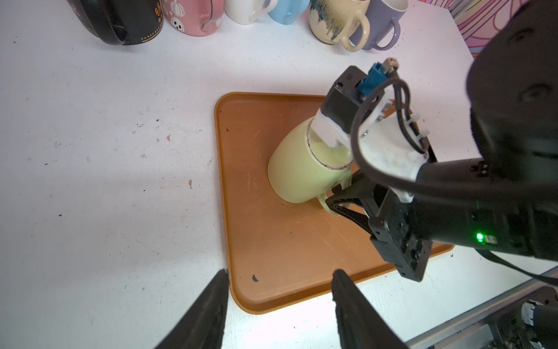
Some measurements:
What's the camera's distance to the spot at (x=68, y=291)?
Roughly 18.3 centimetres.
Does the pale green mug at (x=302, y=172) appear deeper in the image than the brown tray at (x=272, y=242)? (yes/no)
no
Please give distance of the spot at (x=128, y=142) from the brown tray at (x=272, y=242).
Somewhere around 20.9 centimetres.
